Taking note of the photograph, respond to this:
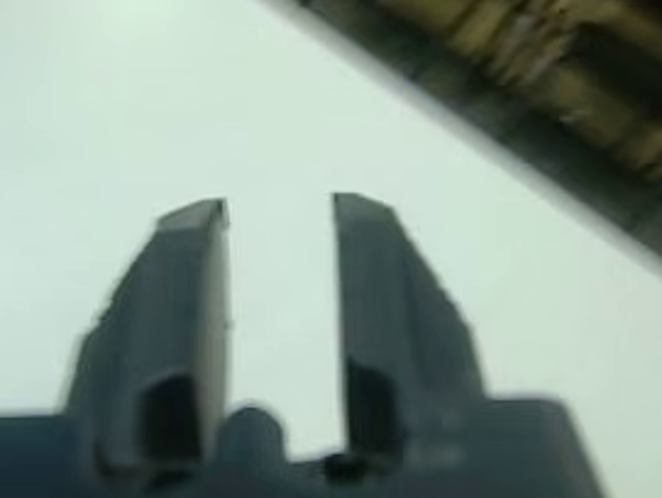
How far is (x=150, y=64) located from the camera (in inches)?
18.17

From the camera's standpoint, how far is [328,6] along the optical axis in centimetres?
243.5

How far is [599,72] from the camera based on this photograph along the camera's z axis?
208.6 centimetres

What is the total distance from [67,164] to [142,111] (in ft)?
0.247

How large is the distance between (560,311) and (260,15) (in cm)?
32.3

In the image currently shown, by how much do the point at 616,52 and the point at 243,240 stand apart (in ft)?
6.641

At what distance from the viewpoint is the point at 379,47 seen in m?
2.398

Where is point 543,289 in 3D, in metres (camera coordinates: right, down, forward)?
(0.135, 0.026, 0.477)

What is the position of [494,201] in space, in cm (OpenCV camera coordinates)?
(11.7, -3.4, 53.2)

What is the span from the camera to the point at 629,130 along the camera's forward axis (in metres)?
2.371

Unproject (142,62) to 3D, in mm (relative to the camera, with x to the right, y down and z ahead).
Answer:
(-122, -121, 460)

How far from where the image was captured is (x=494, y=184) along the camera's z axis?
548mm

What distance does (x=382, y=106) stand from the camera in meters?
0.558

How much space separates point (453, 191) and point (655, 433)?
0.196 meters

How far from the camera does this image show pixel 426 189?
50.3 cm

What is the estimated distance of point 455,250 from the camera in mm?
465

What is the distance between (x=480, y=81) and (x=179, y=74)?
219.9cm

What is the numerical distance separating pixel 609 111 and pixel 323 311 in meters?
2.248
